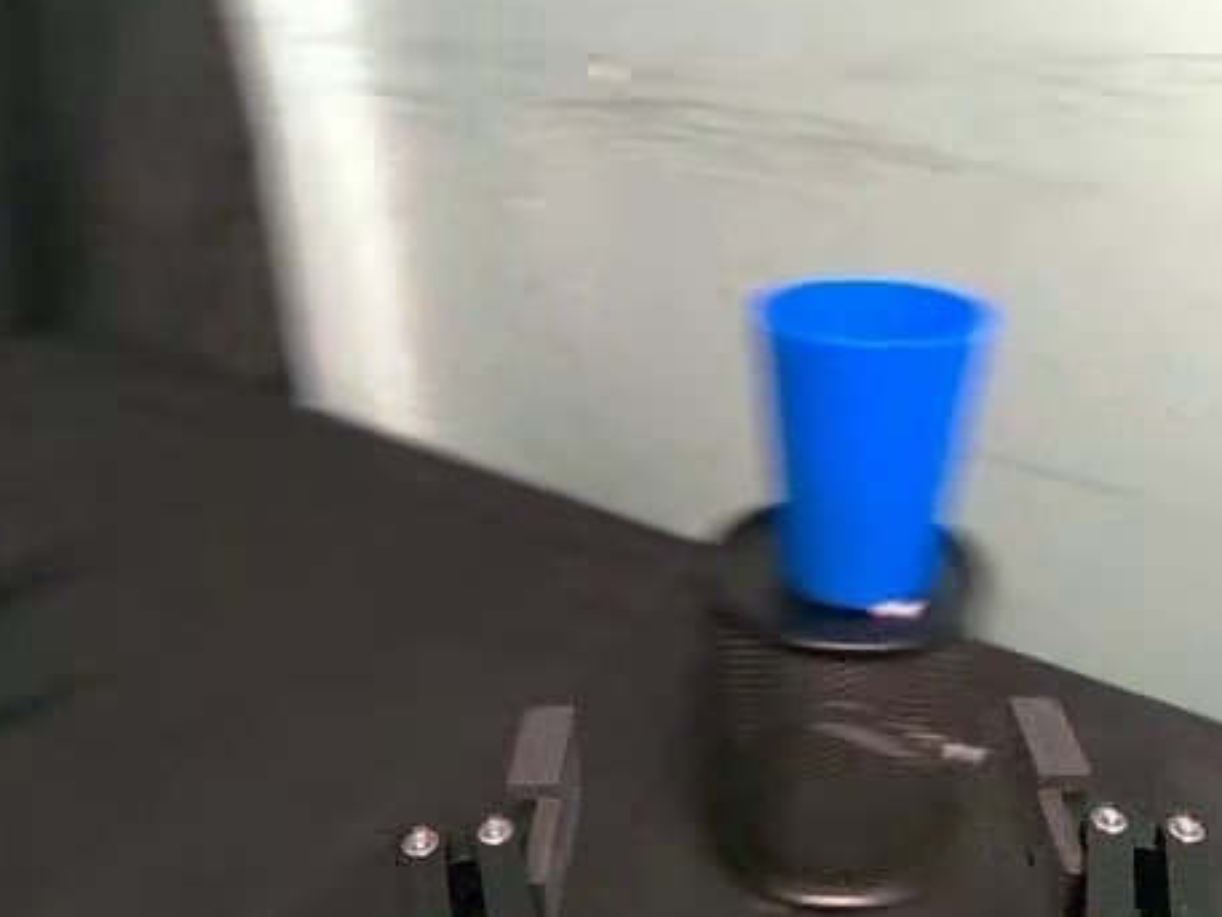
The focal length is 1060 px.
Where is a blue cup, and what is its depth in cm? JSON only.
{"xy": [873, 356], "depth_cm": 25.8}
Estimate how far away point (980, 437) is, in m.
0.717
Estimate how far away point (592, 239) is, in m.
0.869
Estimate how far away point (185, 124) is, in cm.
83.6
